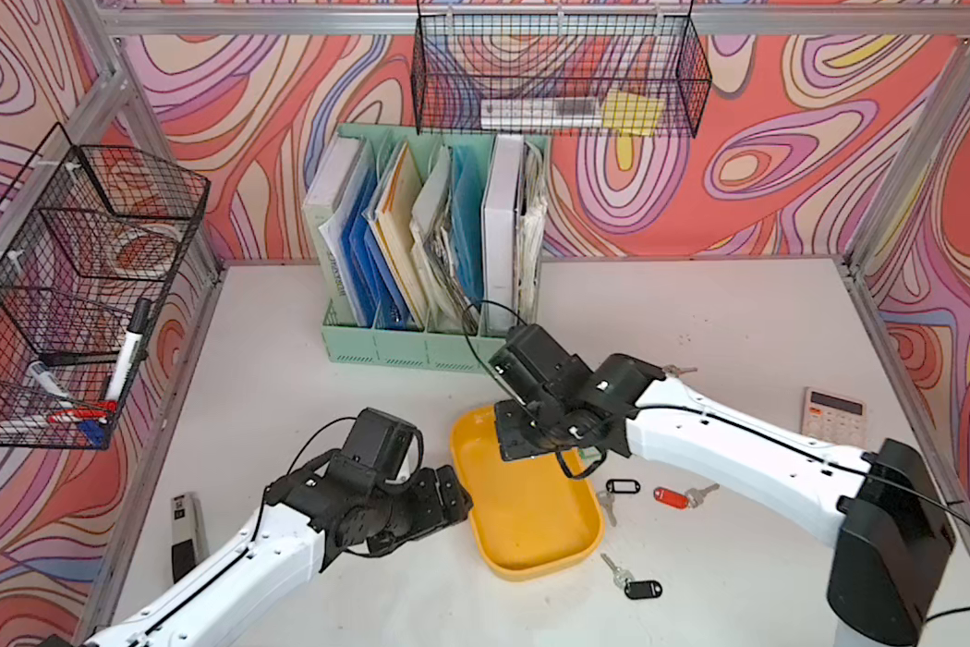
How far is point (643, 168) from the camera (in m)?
1.131
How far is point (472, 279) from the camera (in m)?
1.052
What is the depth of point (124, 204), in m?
1.004
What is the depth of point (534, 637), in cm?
83.4
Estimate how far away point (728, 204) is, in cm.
117.2
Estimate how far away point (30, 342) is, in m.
0.750
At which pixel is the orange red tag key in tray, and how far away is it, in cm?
(679, 502), 92.9 cm
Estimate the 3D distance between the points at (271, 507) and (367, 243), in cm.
46.3
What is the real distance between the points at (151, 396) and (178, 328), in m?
0.141
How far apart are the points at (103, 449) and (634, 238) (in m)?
0.891
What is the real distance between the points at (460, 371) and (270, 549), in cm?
55.6
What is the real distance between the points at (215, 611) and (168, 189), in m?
0.597
